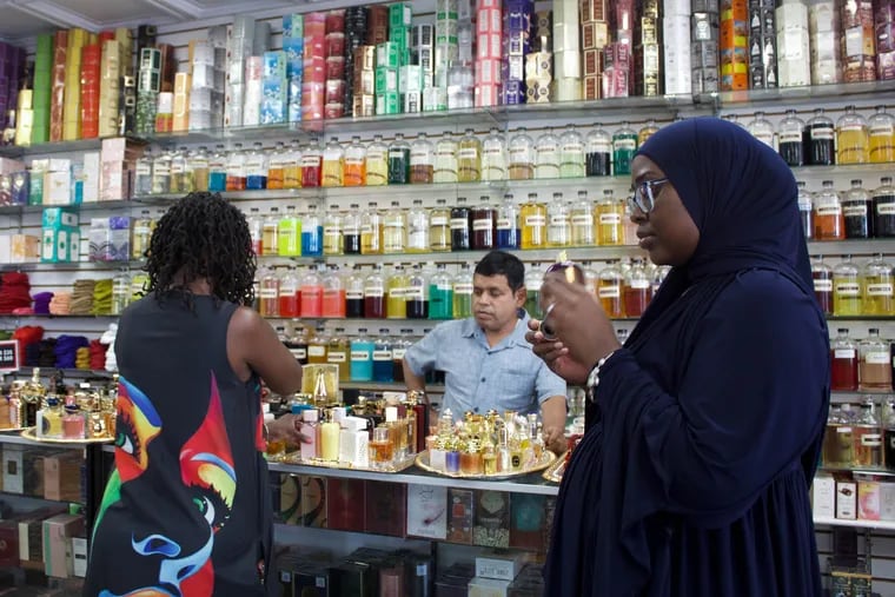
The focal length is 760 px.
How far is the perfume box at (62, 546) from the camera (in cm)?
338.3
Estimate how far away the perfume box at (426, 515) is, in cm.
252.5
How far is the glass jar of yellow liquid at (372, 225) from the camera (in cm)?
438.7
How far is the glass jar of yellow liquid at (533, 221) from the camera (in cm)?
411.7
